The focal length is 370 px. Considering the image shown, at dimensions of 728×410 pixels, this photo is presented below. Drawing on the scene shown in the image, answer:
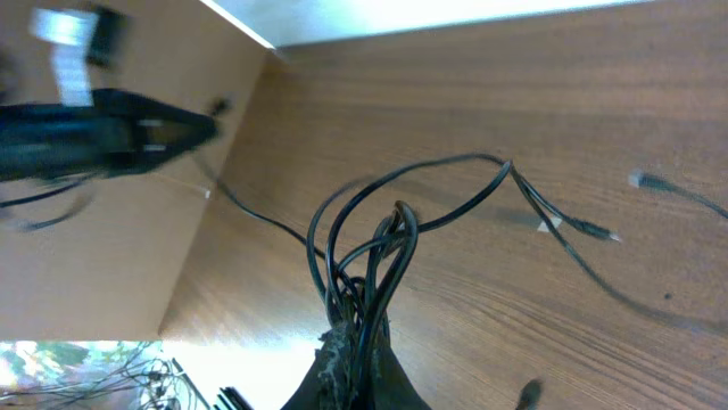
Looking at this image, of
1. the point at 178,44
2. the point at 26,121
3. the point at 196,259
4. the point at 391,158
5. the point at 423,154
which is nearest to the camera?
the point at 26,121

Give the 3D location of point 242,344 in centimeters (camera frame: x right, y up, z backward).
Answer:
(-22.9, -27.2, -71.4)

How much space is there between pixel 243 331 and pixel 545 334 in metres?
0.550

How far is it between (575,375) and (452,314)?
145mm

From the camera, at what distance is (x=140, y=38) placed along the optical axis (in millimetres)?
783

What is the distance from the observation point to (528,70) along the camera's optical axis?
0.504 metres

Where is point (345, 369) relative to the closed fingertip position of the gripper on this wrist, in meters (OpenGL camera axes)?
(-0.003, 0.004, 0.025)

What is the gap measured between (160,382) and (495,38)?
103.33 inches

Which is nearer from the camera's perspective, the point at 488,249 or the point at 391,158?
the point at 488,249

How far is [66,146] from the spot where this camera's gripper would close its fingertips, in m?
0.291

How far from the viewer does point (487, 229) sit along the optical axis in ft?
1.558

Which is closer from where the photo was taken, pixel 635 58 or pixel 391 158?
pixel 635 58

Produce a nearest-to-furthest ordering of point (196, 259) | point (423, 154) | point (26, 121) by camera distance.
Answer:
point (26, 121) → point (423, 154) → point (196, 259)

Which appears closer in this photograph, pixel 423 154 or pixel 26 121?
pixel 26 121

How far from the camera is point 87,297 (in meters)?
0.813

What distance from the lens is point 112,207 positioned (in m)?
0.814

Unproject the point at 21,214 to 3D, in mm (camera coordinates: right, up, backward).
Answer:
(-657, -20, -707)

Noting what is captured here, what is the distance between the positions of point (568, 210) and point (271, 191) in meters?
0.576

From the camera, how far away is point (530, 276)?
0.425 metres

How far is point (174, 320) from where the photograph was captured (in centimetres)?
90.2

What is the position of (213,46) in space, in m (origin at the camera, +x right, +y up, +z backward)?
(-0.359, 0.385, -0.894)

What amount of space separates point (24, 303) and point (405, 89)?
0.860 meters

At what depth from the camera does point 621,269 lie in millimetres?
373

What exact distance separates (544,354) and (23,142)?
50.1cm

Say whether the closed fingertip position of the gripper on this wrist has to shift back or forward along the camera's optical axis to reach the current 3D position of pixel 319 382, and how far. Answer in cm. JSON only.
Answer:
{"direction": "back", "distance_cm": 3.2}

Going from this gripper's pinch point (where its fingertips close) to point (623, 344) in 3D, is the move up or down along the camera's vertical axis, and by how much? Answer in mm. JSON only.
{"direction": "down", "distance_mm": 101}

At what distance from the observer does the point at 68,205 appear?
756 mm
